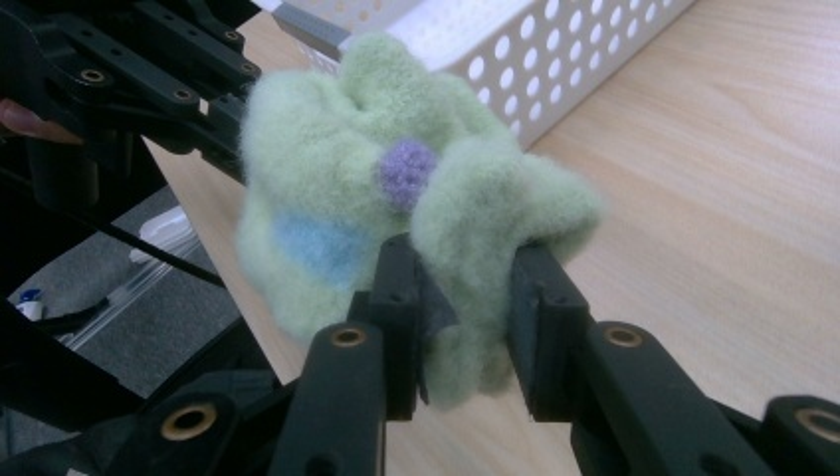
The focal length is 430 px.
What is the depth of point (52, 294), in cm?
144.2
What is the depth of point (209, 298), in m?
1.198
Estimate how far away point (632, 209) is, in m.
0.196
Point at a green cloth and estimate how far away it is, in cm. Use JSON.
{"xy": [397, 187], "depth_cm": 9.2}
